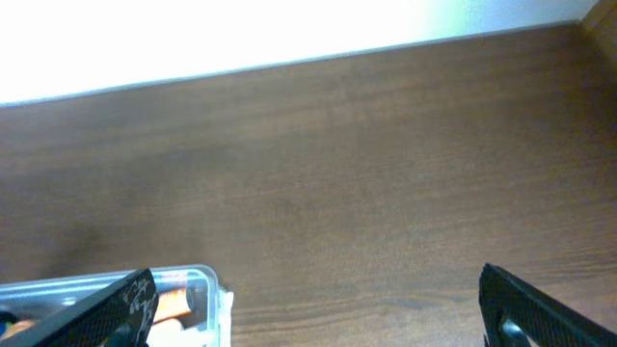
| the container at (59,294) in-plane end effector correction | Left: 27 cm; down: 19 cm |
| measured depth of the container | 33 cm |
